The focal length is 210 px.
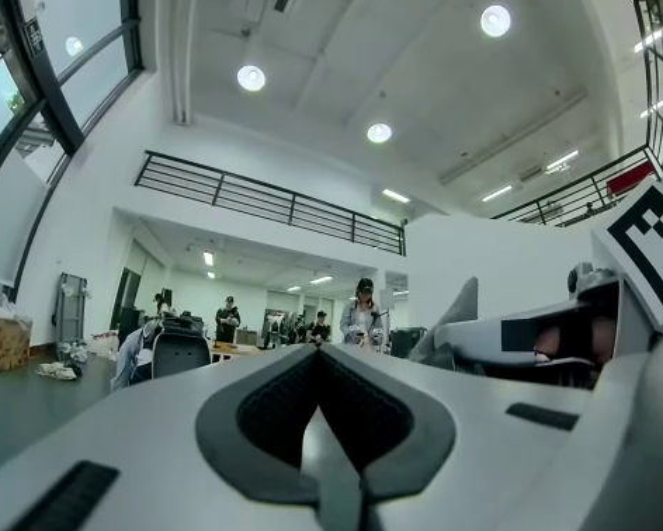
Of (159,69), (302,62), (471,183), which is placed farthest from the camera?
(471,183)

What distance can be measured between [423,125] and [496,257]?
3.46m

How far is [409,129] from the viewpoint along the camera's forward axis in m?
4.46

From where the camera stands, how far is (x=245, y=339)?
6.32m

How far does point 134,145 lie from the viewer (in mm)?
2255

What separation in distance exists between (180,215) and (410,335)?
4484 millimetres

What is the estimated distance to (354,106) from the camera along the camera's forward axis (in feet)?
13.27

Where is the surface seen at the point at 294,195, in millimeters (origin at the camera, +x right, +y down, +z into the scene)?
(-750, -1409, 4085)

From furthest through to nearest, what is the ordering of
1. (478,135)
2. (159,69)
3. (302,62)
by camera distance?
(478,135) > (302,62) > (159,69)

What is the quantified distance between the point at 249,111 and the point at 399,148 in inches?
152.88

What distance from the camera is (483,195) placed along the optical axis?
19.644ft

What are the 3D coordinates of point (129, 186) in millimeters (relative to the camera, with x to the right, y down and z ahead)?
(-3376, -1256, 2506)

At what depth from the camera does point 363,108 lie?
407.0cm

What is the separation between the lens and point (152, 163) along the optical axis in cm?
275.0

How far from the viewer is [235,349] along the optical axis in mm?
3469

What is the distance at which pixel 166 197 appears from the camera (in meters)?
2.82

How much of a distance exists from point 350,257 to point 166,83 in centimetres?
486.2

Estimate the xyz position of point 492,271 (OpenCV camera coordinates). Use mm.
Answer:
(2789, 166, 3252)

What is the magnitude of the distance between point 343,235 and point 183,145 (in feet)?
12.47

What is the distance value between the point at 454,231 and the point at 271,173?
3917mm

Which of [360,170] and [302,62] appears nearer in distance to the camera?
[302,62]

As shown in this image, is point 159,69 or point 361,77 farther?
point 361,77
